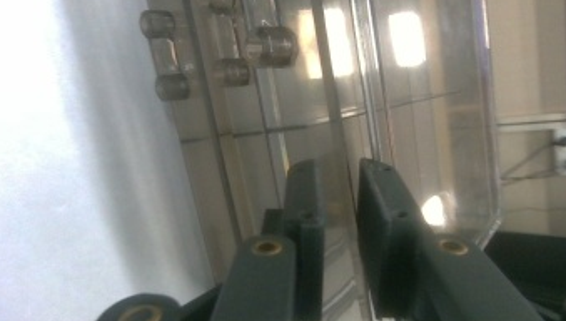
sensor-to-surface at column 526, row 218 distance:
109.8 cm.
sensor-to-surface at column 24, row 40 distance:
13.7 cm.
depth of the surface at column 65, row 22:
14.6 cm.
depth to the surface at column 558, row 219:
103.4 cm.
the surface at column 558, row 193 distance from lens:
102.7 cm.
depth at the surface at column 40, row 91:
14.0 cm.
